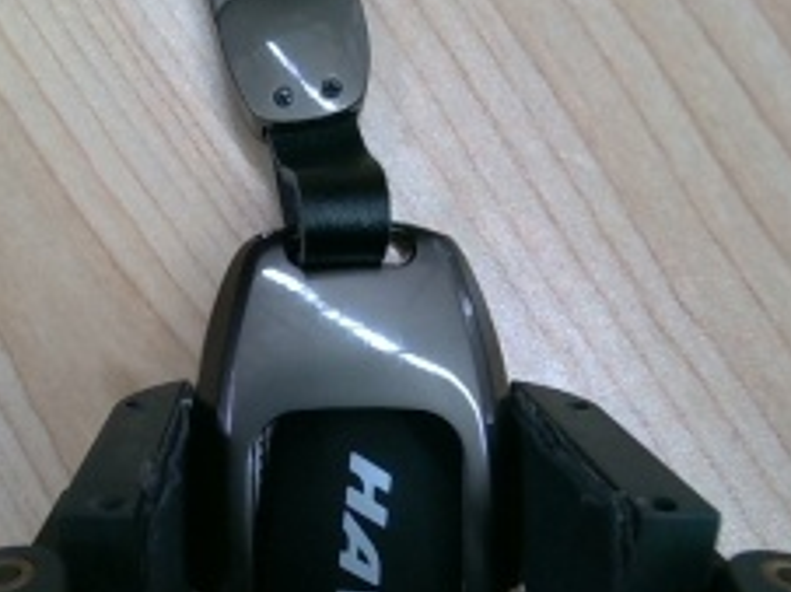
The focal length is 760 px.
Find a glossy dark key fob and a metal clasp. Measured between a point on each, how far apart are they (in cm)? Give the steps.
Glossy dark key fob: pixel (351, 565), depth ≈ 8.4 cm
Metal clasp: pixel (288, 22), depth ≈ 10.5 cm
Difference across the image ≈ 7.1 cm
Depth difference = 10.5 - 8.4 = 2.1 cm
Total distance = sqrt(difference across the image^2 + depth difference^2) = sqrt(7.1^2 + 2.1^2) = 7.4 cm
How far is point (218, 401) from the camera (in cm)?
8.6
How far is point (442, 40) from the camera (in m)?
0.113
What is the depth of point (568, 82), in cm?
11.3
